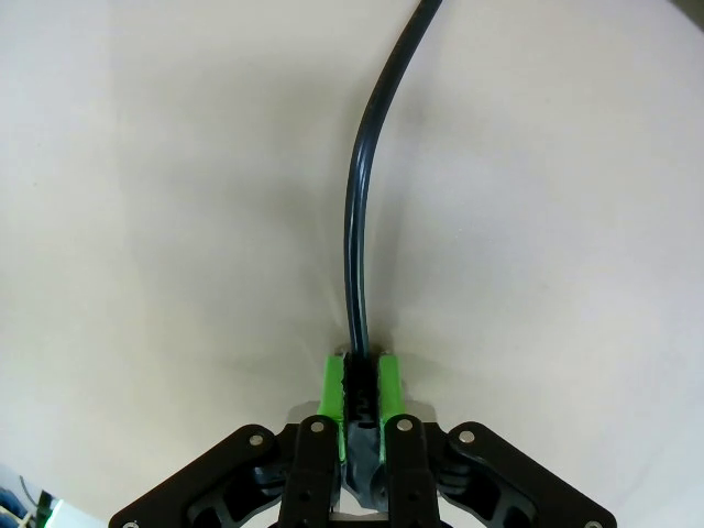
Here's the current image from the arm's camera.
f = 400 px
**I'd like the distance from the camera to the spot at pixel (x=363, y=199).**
roughly 12.9 centimetres

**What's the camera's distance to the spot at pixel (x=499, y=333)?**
roughly 15.2 centimetres

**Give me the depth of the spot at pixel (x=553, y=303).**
roughly 14.8 centimetres

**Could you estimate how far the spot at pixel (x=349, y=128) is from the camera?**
roughly 12.8 centimetres

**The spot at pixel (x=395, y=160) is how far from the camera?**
roughly 13.1 centimetres

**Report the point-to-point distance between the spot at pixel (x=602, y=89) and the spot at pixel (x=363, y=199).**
roughly 10.4 centimetres

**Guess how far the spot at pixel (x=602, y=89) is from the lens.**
roughly 12.1 centimetres

